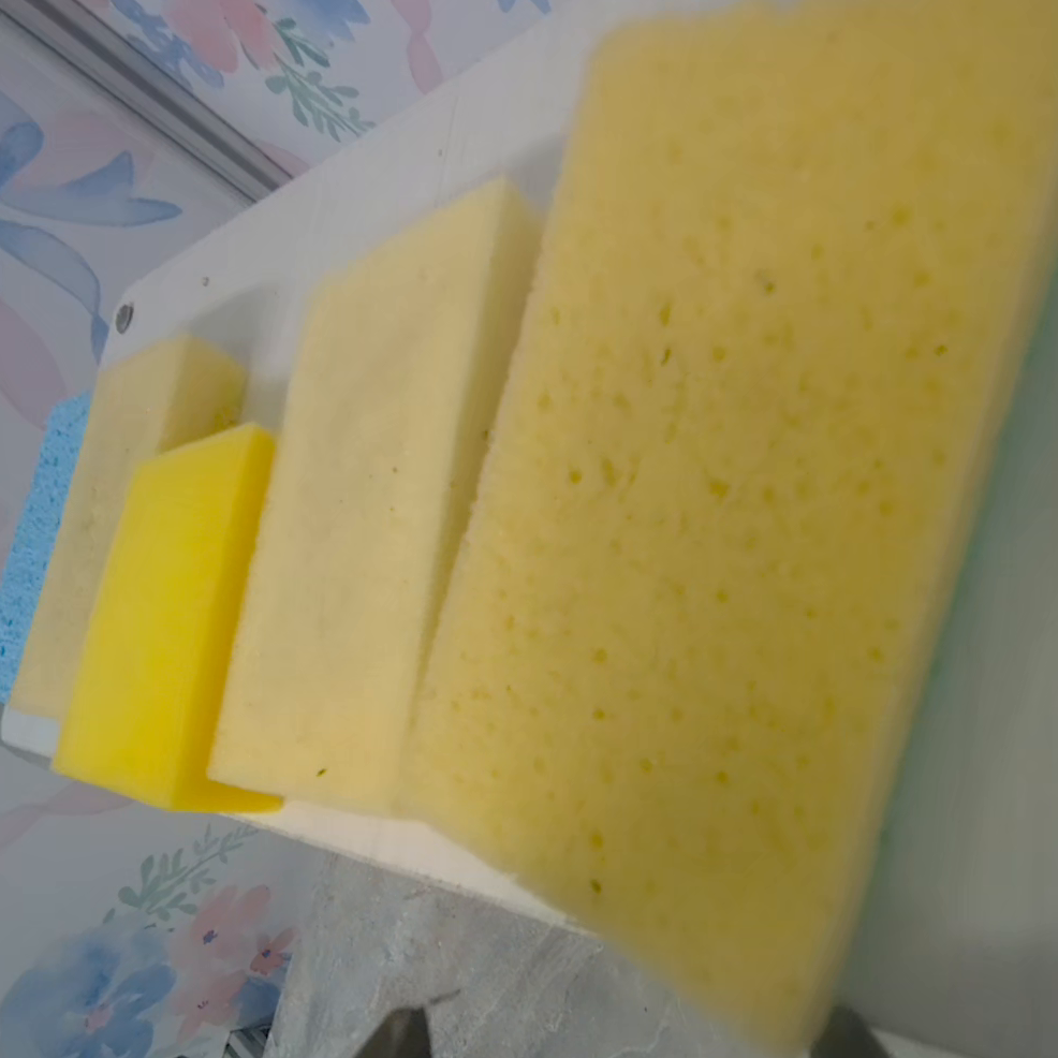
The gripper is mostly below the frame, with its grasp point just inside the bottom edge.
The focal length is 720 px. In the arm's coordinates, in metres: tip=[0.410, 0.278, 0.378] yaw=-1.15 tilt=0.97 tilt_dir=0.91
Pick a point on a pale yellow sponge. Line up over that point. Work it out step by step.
Pale yellow sponge: pixel (412, 322)
Going straight down, the gripper lands at: (670, 1034)
Error right in the picture ≈ -0.043 m
Error up in the picture ≈ 0.126 m
Picture right, in the arm's axes = (cos(yaw), sin(yaw)) = (cos(-1.15), sin(-1.15)) = (0.408, -0.913)
Picture up, in the arm's axes = (-sin(yaw), cos(yaw)) = (0.913, 0.408)
Move = error right × picture right + error up × picture up = -0.043 × (0.408, -0.913) + 0.126 × (0.913, 0.408) = (0.097, 0.091) m
Goal = tip + move = (0.410, 0.278) + (0.097, 0.091) = (0.507, 0.369) m
Length of the move = √(0.097² + 0.091²) = 0.133 m
Lined up to begin with (within 0.02 m)? 0.133 ≥ 0.02, so no
